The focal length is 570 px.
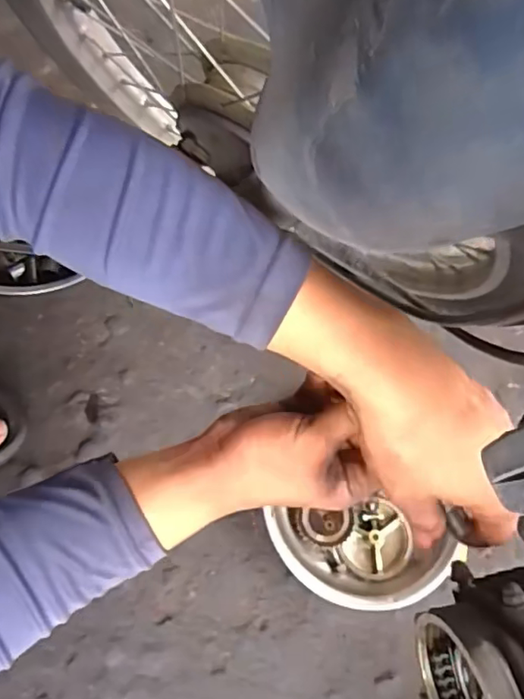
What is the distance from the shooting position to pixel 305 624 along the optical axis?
23.57 inches

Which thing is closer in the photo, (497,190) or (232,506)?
(497,190)

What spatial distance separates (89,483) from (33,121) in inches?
8.42

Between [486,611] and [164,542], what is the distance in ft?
0.583

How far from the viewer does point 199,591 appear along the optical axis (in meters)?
0.605

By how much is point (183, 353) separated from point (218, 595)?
0.270m

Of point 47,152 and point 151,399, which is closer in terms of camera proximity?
point 47,152

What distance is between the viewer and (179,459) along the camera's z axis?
0.357m

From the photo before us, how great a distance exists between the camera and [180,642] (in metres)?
0.578

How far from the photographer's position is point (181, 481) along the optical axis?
345mm

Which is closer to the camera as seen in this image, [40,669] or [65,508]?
[65,508]

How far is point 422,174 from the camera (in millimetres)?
132

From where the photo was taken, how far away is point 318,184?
0.176 meters

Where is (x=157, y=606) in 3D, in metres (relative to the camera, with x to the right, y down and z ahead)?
(-0.108, 0.261, 0.591)

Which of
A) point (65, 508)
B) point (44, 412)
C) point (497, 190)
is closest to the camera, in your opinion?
point (497, 190)

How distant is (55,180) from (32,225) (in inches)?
1.16

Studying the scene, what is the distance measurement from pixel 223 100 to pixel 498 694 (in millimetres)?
386

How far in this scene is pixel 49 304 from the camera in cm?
68.8

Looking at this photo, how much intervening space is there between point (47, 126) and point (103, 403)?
44.2 cm

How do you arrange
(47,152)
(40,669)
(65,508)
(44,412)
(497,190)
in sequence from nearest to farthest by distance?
(497,190)
(47,152)
(65,508)
(40,669)
(44,412)

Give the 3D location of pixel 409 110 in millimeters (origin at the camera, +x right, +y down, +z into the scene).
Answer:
(30, -49, 116)

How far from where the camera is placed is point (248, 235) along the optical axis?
26.1 cm

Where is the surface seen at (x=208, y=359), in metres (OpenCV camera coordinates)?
(-0.066, 0.011, 0.694)
